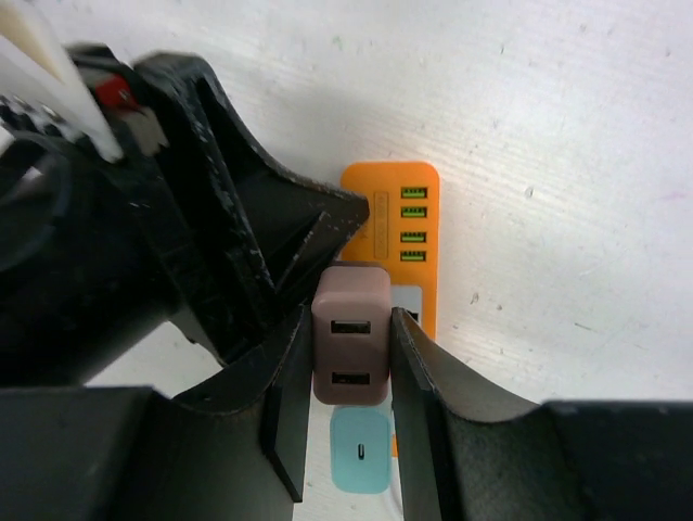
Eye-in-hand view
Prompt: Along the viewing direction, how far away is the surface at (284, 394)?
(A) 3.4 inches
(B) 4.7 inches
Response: A

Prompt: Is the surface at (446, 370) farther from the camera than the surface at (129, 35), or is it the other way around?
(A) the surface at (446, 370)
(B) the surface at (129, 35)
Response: B

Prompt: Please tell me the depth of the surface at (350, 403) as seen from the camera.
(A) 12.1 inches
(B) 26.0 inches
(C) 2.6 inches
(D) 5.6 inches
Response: D

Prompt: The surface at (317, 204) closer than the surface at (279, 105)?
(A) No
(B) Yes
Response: B

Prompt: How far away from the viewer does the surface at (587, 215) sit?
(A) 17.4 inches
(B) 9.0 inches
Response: B

